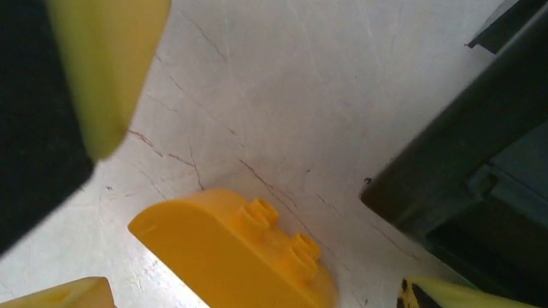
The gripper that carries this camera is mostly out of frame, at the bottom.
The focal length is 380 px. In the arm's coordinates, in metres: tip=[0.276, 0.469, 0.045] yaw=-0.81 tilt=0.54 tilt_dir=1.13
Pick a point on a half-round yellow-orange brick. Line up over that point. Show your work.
Half-round yellow-orange brick: pixel (243, 279)
Where the gripper would land: (254, 296)
Offset right in the picture ~ -0.002 m
Offset up in the picture ~ 0.005 m
Picture right, in the arm's axes = (cos(yaw), sin(yaw)) = (cos(-0.81), sin(-0.81)) = (0.689, -0.724)
Picture up, in the arm's axes = (-sin(yaw), cos(yaw)) = (0.724, 0.689)
Move = offset right * picture right + offset up * picture up = -0.002 * (0.689, -0.724) + 0.005 * (0.724, 0.689) = (0.002, 0.005) m
Target = tip + move = (0.276, 0.469) + (0.002, 0.005) = (0.278, 0.474) m
Length of the move = sqrt(0.002**2 + 0.005**2) = 0.005 m
Lined up already (within 0.02 m)? 0.005 < 0.02, so yes
